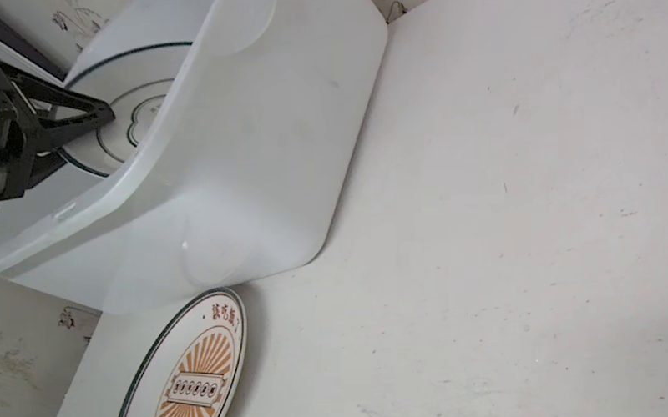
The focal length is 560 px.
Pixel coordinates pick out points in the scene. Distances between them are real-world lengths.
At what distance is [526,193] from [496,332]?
88 millimetres

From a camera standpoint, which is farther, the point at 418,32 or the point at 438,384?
the point at 418,32

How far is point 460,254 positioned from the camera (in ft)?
1.156

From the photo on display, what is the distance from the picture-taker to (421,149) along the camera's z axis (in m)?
0.451

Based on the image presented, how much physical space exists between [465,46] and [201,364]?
34.0 centimetres

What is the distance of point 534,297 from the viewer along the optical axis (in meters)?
0.288

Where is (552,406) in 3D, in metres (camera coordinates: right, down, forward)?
(0.102, 0.088, 0.245)

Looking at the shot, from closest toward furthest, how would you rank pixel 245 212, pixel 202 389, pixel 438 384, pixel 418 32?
pixel 438 384 → pixel 245 212 → pixel 202 389 → pixel 418 32

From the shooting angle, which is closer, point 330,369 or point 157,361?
point 330,369

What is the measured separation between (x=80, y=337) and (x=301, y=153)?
1.737ft

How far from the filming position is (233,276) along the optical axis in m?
0.532

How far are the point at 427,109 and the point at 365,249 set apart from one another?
123 mm

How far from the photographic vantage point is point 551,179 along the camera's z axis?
325mm

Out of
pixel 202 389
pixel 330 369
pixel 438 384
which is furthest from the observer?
pixel 202 389

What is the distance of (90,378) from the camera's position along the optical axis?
0.732 m

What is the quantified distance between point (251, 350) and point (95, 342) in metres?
0.360

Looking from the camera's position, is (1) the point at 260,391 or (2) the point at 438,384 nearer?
(2) the point at 438,384

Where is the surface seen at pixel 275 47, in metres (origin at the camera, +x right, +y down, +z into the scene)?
(-0.034, -0.107, 0.469)

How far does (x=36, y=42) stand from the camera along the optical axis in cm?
93.6

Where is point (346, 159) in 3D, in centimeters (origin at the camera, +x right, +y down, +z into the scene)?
(1.6, -3.7, 51.0)

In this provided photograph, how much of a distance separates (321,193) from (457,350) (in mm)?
206

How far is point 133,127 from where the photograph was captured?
587mm

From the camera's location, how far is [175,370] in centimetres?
56.3
